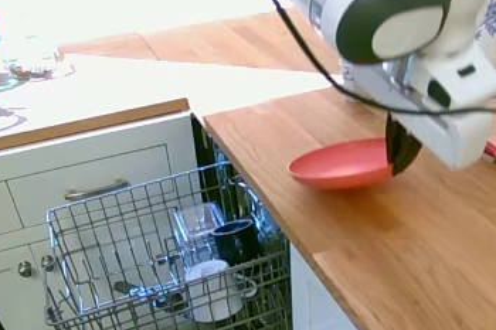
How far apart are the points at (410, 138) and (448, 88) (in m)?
0.13
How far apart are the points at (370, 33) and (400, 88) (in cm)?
17.6
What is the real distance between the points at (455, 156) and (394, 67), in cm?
11.5
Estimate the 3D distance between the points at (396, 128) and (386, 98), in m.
0.04
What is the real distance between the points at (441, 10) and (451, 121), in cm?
12.2
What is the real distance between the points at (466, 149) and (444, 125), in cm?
3.6
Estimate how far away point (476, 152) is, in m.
0.59
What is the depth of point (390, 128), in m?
0.69
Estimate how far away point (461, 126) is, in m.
0.55
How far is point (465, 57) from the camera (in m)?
0.55
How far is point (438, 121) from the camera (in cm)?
59.2
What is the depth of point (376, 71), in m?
0.65
